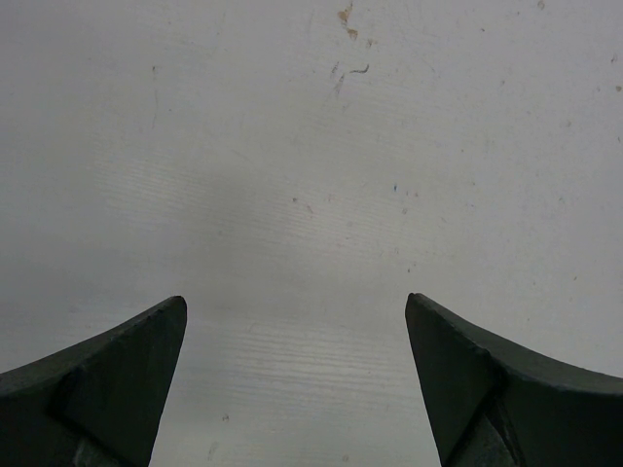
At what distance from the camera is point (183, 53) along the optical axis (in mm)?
246

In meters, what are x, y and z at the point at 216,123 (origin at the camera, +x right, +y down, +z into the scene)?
(-0.067, -0.075, 0.251)

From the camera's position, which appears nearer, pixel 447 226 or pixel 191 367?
pixel 191 367

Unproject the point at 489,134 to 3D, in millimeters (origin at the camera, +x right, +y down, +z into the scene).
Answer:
(140, -83, 307)

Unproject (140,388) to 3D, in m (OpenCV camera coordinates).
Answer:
(-0.050, 0.043, 0.106)

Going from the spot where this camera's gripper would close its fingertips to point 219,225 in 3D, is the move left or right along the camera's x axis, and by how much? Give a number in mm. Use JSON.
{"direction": "left", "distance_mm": 57}

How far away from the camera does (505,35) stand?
12.31 inches

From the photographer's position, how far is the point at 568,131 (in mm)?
329

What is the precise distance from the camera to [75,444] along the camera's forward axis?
3.04 inches

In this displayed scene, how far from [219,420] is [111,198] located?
160 millimetres

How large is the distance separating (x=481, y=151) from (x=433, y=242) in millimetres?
86

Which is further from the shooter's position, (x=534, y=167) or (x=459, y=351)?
(x=534, y=167)

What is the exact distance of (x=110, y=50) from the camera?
235 millimetres

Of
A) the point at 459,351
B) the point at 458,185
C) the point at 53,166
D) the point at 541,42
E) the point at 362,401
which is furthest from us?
the point at 541,42

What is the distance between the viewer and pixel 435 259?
0.293 metres

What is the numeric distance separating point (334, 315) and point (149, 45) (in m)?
0.218

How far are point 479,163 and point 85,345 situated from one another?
0.969ft

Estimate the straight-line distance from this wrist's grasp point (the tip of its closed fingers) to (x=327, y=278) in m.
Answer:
0.123

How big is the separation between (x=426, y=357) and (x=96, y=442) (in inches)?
3.64

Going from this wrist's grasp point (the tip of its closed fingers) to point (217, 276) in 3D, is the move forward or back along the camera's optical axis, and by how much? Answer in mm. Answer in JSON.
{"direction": "forward", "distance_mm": 103}

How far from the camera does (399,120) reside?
28.6cm

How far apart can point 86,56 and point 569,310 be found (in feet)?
1.358

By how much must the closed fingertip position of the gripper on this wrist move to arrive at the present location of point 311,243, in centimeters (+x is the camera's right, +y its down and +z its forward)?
(0.4, -1.9, 11.9)

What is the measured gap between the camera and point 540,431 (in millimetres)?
62

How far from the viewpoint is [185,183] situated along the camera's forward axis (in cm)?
24.6

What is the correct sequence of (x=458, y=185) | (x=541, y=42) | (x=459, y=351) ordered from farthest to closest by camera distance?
(x=541, y=42), (x=458, y=185), (x=459, y=351)

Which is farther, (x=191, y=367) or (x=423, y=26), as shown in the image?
(x=423, y=26)
